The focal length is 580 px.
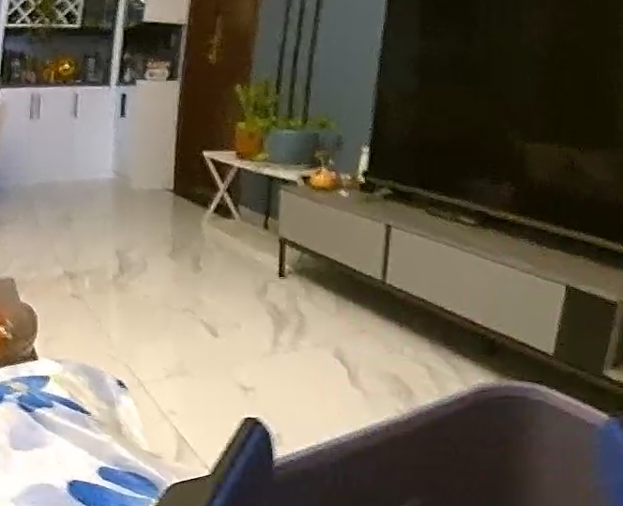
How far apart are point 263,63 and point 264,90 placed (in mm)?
388

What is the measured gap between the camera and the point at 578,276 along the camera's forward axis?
1373 millimetres

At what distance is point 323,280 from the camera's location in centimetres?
244.3

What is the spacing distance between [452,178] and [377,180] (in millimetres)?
392

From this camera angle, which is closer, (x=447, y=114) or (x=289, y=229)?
(x=447, y=114)

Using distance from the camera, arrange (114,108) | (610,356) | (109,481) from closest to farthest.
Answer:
(109,481) → (610,356) → (114,108)

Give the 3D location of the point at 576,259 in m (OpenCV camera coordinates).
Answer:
(0.759, 0.014, 1.526)

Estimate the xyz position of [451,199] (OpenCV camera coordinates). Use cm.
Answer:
(48.2, -18.8, 194.1)

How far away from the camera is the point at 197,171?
4.130 meters

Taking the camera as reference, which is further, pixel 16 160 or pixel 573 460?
pixel 16 160

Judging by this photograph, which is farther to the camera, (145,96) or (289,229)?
(145,96)

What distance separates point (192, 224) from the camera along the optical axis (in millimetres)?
3293

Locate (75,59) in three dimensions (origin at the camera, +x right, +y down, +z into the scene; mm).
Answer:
(-2084, -1627, 4426)

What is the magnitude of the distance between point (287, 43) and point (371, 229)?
1590 mm

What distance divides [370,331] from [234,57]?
238.9 cm

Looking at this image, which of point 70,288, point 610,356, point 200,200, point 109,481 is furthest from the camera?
point 200,200

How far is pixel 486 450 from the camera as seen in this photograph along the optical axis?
329 mm

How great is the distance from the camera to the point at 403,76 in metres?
2.069

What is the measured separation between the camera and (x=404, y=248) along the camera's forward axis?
180.0 cm

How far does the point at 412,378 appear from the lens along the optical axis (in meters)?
1.609

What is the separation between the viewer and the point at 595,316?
1.254m

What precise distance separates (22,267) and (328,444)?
260.8 centimetres

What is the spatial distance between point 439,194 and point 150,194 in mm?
2729
